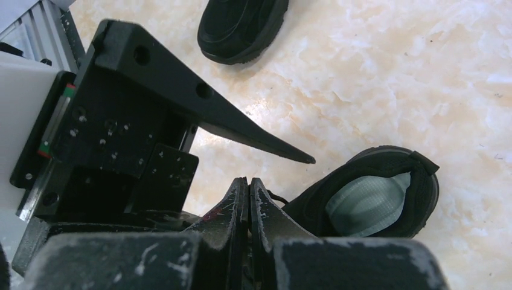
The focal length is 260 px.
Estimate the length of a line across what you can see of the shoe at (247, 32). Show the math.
Real size ≈ 10.5 cm
Endpoints: (198, 32), (277, 32)
Size in the image = 277 - 198 = 79 px
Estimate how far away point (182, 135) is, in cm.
17.2
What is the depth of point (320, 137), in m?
0.318
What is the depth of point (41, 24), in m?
0.517
